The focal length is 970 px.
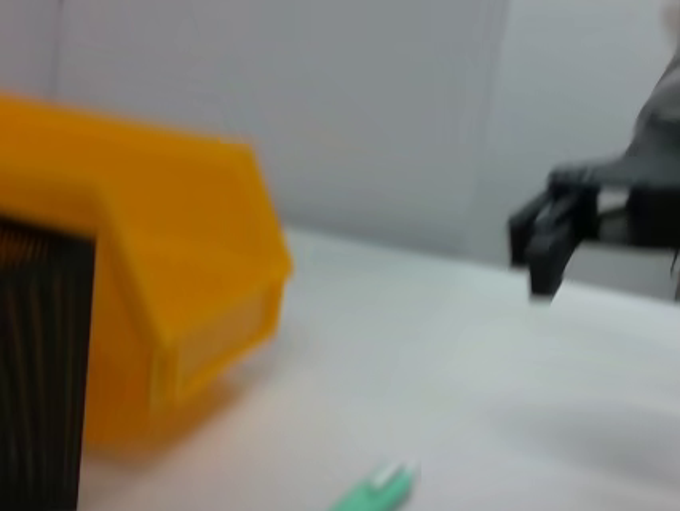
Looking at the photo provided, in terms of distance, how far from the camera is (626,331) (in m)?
0.688

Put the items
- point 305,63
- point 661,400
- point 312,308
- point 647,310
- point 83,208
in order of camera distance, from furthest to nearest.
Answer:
point 305,63 > point 647,310 > point 312,308 > point 661,400 > point 83,208

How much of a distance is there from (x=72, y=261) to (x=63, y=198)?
67 millimetres

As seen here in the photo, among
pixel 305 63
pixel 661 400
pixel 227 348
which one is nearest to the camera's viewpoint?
pixel 227 348

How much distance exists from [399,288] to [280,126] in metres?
0.225

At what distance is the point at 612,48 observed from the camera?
247.5 cm

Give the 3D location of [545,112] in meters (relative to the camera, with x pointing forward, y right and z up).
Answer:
(2.543, 0.533, 0.373)

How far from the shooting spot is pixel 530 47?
2.520m

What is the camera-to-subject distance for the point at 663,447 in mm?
511

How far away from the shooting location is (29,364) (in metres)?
0.329

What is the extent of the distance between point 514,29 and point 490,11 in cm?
177.7

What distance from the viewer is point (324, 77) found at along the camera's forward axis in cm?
84.8

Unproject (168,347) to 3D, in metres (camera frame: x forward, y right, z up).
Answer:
(0.397, -0.070, -0.038)

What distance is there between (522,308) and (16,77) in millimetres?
456

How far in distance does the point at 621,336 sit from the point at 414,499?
0.306 m

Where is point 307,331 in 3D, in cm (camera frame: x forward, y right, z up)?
(60.2, -2.0, -4.7)

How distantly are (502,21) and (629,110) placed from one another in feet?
5.863

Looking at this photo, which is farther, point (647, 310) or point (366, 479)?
point (647, 310)

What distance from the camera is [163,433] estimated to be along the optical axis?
1.472 ft

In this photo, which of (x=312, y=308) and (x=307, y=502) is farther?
(x=312, y=308)

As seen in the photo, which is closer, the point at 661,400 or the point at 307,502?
the point at 307,502

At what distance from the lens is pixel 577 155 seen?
2546 mm

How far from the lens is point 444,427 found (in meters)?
0.496
